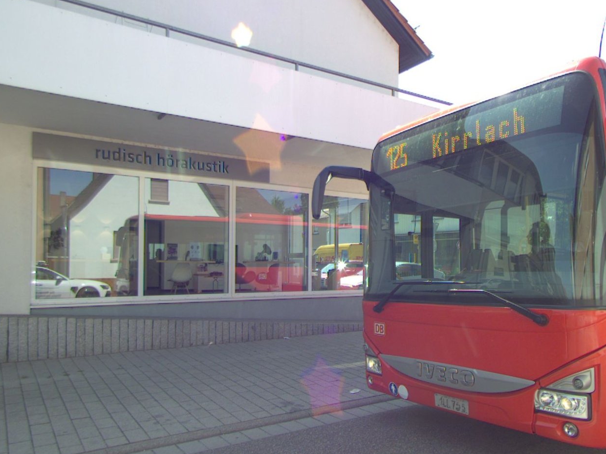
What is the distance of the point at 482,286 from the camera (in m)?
3.87

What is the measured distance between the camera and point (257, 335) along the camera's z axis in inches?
355

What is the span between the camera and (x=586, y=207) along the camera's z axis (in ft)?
12.3

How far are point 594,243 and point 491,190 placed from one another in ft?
2.99

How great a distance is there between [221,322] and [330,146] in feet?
12.3

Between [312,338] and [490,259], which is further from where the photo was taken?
[312,338]

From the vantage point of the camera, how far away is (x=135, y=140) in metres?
8.91

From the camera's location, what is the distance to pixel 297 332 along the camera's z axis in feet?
30.9

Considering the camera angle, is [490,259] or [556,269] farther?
[490,259]

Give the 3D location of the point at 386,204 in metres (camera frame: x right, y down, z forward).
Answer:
(0.91, -0.23, 5.23)

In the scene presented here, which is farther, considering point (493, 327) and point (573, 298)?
point (493, 327)

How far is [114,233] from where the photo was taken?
13082 millimetres

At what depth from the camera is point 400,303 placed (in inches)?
175

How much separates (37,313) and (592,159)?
8065 millimetres

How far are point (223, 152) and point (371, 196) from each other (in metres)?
5.26

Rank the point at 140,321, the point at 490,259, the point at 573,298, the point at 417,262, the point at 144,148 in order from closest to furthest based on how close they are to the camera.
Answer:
the point at 573,298, the point at 490,259, the point at 417,262, the point at 140,321, the point at 144,148

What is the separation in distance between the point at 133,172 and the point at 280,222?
7.22 metres

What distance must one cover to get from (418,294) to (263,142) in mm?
5460

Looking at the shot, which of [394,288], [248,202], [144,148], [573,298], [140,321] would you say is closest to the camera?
[573,298]

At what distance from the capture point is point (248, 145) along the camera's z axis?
9.18m

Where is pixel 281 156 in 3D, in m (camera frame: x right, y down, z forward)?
(-0.45, -1.41, 10.19)

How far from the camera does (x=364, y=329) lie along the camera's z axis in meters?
4.95

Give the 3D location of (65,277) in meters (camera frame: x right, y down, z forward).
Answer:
(-6.08, 1.26, 12.36)
